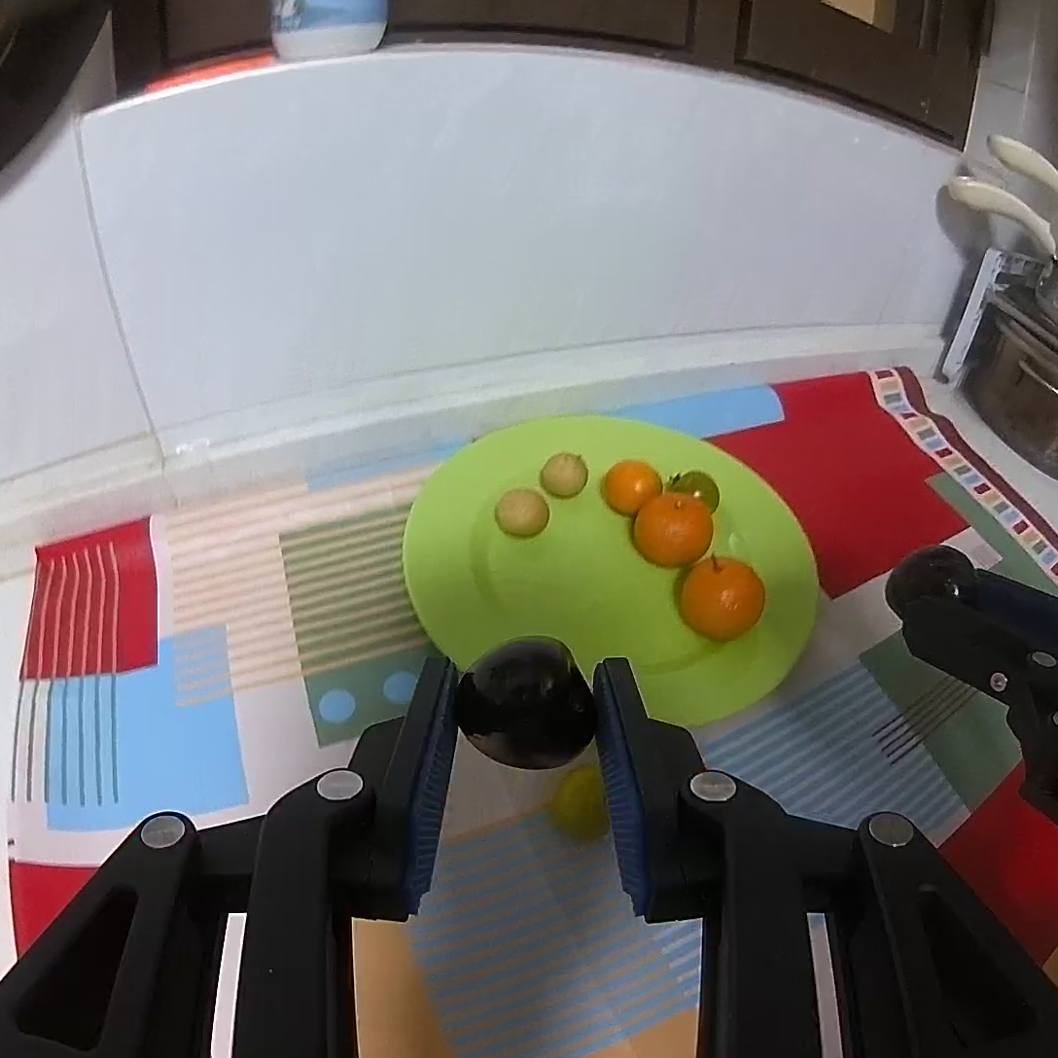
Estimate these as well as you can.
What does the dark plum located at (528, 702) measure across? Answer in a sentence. The dark plum located at (528, 702) is roughly 0.025 m across.
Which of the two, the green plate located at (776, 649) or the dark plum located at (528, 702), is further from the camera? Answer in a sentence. Of the green plate located at (776, 649) and the dark plum located at (528, 702), the camera is farther from the green plate.
